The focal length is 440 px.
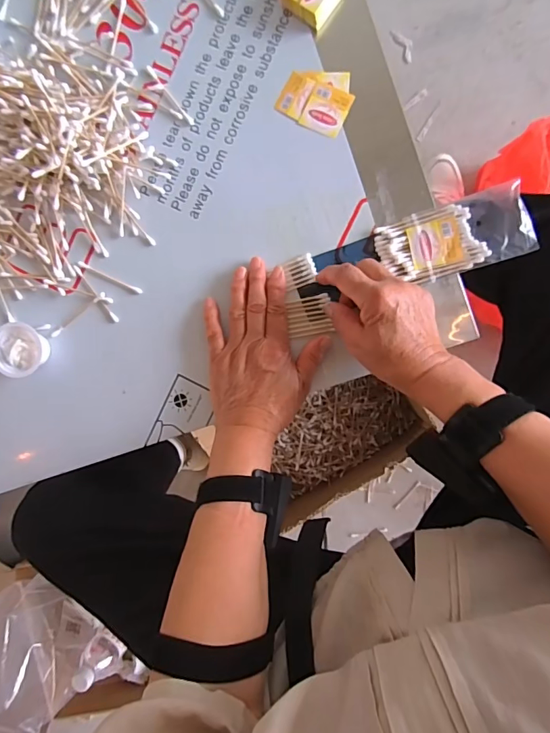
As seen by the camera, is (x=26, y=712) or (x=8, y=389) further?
(x=26, y=712)

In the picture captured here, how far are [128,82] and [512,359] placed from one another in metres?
0.47

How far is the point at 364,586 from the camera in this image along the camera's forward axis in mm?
324

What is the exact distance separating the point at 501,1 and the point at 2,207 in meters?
0.95

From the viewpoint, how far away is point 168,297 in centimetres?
44.2

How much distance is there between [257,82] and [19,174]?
9.82 inches

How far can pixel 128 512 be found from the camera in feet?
1.97

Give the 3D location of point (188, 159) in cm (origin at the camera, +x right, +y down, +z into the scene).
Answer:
(-8.6, -20.6, 43.5)

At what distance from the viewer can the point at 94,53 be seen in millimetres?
435

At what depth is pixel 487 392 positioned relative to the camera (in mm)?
328

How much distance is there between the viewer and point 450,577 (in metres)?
0.30

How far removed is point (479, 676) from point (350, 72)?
472 millimetres

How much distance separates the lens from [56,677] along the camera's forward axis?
87.3 cm

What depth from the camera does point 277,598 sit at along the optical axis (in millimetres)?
369

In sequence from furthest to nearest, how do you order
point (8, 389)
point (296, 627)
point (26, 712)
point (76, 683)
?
1. point (26, 712)
2. point (76, 683)
3. point (8, 389)
4. point (296, 627)

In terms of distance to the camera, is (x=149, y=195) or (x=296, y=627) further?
(x=149, y=195)

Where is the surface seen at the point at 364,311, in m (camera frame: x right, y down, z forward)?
(0.073, -0.045, 0.359)

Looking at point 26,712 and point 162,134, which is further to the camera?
point 26,712

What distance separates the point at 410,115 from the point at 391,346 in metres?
0.70

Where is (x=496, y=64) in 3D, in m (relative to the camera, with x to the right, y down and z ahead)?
(0.413, -0.564, 0.831)

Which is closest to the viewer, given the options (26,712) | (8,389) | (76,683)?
(8,389)

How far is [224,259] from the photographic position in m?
0.44

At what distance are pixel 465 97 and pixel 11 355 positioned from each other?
89.7cm
